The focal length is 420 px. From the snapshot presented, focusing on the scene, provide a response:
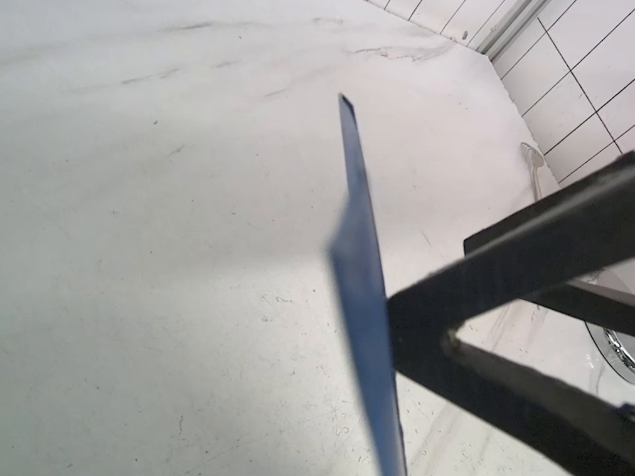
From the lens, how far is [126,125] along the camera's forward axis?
11.20 inches

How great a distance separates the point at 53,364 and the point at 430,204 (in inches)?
12.75

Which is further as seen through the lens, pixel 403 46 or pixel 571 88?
pixel 571 88

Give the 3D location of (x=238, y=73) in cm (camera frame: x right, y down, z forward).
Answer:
(-5.8, -12.2, 36.4)

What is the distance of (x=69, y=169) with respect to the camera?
25.2 centimetres

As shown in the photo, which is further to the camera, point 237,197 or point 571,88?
point 571,88

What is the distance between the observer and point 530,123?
28.47 inches

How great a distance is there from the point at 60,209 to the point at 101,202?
1.9 cm

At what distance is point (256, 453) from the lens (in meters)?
0.219

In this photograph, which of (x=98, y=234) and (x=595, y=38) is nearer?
(x=98, y=234)

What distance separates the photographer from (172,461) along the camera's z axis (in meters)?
0.201

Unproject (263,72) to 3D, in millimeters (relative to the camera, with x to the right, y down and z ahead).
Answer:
(-41, -130, 381)

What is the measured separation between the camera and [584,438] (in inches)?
2.32

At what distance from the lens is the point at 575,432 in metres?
0.060

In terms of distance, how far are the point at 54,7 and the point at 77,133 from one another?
92 mm

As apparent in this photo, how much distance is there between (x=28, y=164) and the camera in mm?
243

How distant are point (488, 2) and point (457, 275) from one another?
74.2 cm
